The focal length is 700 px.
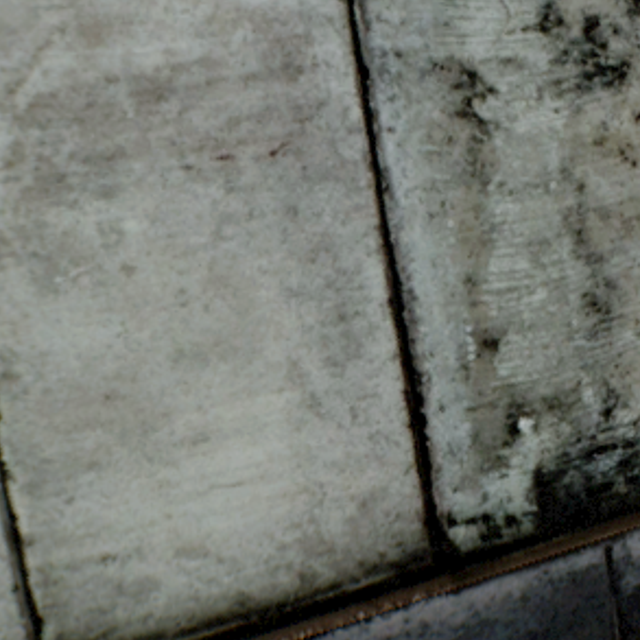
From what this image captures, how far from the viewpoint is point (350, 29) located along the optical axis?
2.05 meters

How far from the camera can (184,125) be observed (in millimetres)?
2054

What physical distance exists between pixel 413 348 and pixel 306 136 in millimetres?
775

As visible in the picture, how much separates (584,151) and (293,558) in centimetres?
164

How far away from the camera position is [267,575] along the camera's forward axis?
244 centimetres

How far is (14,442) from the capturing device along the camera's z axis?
7.26ft

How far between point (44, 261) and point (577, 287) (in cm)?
170

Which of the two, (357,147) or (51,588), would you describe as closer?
(357,147)

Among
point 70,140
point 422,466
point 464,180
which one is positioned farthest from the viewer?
point 422,466

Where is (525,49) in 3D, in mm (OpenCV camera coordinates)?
(681, -895, 2146)

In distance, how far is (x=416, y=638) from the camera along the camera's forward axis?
2537mm

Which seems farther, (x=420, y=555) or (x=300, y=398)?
(x=420, y=555)

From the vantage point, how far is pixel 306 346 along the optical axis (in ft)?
7.47

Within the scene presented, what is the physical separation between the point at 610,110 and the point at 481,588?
1.68 metres

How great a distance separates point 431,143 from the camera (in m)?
2.18

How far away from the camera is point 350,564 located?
2.48 meters

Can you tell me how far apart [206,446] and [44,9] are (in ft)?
4.51

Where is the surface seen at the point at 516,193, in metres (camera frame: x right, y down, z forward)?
(0.66, -0.43, 2.26)

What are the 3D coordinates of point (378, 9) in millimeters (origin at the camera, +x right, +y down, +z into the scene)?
(182, -972, 2049)

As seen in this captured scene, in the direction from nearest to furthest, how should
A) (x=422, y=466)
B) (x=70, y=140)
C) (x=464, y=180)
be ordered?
1. (x=70, y=140)
2. (x=464, y=180)
3. (x=422, y=466)

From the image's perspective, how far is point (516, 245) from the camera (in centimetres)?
231

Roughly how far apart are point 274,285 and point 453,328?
2.01 ft
